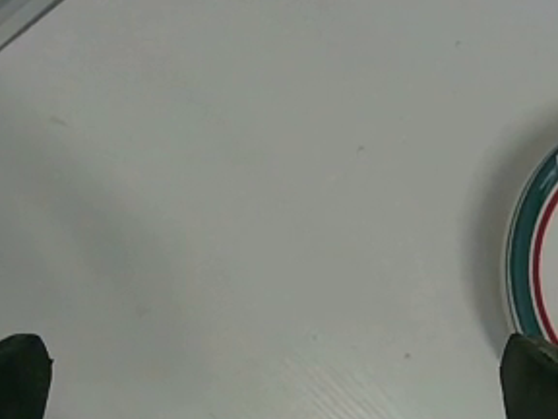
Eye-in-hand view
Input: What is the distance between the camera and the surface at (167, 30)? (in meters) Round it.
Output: 0.45 m
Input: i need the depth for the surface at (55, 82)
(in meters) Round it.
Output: 0.44 m
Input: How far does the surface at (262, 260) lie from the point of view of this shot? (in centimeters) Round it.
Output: 43 cm
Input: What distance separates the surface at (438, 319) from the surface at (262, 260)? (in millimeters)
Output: 108 mm
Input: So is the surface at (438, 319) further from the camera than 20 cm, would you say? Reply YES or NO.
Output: YES
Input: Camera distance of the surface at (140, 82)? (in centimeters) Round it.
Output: 44 cm
